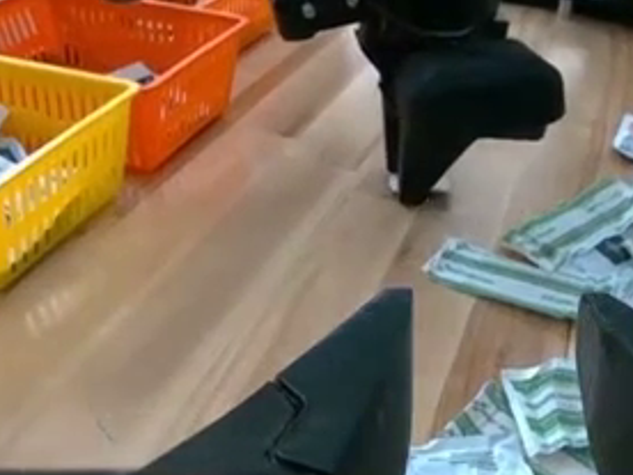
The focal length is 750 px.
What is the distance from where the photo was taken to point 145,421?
0.918 ft

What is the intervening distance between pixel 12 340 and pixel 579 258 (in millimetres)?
249

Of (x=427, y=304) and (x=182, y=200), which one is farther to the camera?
(x=182, y=200)

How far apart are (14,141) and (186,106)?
0.089 m

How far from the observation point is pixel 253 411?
0.072m

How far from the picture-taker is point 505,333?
310mm

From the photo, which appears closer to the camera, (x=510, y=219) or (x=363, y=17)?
(x=363, y=17)

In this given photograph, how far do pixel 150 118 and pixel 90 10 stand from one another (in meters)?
0.144

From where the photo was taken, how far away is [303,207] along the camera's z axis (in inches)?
15.55

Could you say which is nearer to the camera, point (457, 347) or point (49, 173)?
point (457, 347)

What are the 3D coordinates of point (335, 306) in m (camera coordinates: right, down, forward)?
(0.010, 0.030, 0.329)

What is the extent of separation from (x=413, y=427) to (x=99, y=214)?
0.664 ft

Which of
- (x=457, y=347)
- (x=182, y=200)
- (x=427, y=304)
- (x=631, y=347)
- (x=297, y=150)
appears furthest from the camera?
(x=297, y=150)

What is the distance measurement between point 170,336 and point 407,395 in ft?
0.768

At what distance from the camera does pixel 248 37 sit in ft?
1.899

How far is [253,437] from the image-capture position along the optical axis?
0.067m

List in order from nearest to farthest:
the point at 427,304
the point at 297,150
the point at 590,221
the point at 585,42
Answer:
the point at 427,304 < the point at 590,221 < the point at 297,150 < the point at 585,42

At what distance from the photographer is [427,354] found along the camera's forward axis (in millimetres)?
302

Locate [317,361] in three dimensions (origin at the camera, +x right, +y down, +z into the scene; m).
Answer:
(0.000, 0.013, 0.082)

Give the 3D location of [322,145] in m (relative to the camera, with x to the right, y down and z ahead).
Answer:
(0.005, -0.055, 0.451)

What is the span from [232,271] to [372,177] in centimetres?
10.9

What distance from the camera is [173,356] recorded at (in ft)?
1.004

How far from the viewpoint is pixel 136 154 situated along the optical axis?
412 mm
